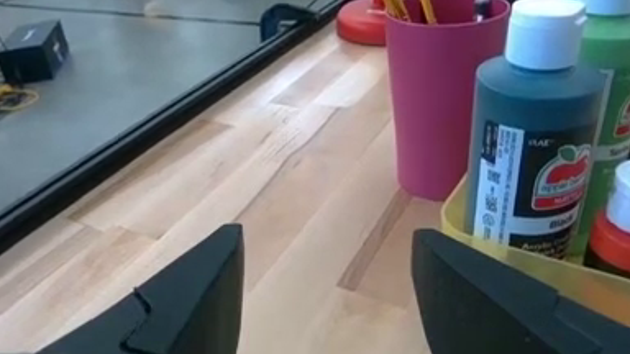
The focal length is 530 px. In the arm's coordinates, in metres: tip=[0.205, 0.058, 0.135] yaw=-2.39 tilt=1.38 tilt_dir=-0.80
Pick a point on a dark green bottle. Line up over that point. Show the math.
Dark green bottle: pixel (537, 141)
Where the gripper would land: below the image
Gap right in the image: about 0.086 m
Gap up in the image: about 0.099 m
Image right, in the arm's axes = (cos(yaw), sin(yaw)) = (cos(-2.39), sin(-2.39)) = (-0.731, -0.683)
Image up, in the arm's axes = (-sin(yaw), cos(yaw)) = (0.683, -0.731)
Move = gap right * image right + gap up * image up = 0.086 * (-0.731, -0.683) + 0.099 * (0.683, -0.731) = (0.005, -0.131) m
Goal = tip + move = (0.205, 0.058) + (0.005, -0.131) = (0.210, -0.073) m
Length of the move = sqrt(0.005^2 + (-0.131)^2) = 0.131 m
Lined up already (within 0.02 m)? 0.131 >= 0.02, so no
